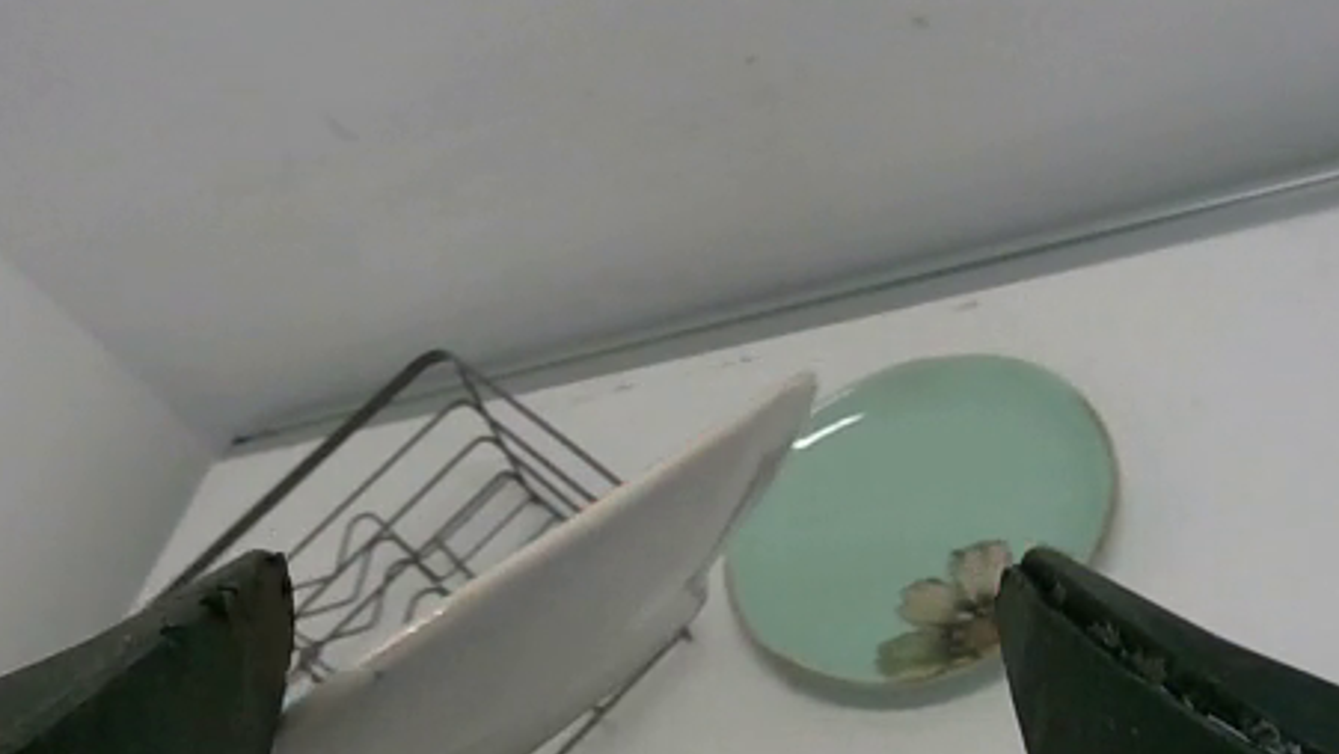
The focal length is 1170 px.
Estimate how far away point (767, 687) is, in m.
0.558
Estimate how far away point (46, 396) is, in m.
0.973
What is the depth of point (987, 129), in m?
0.692
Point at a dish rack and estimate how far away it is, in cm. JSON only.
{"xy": [461, 488], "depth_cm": 78.5}
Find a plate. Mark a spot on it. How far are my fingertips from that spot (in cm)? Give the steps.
Where the fingertips would meet: pixel (642, 577), depth ~ 14.9 cm
Plate: pixel (936, 458), depth ~ 59.9 cm
Ahead = object depth - fingertip depth = 59.9 - 14.9 = 45.0 cm
Right of the fingertips ~ 14.5 cm
Down from the fingertips ~ 1.0 cm
Total distance = sqrt(ahead**2 + right**2 + down**2) = sqrt(45.0**2 + 14.5**2 + 1.0**2) = 47.3 cm
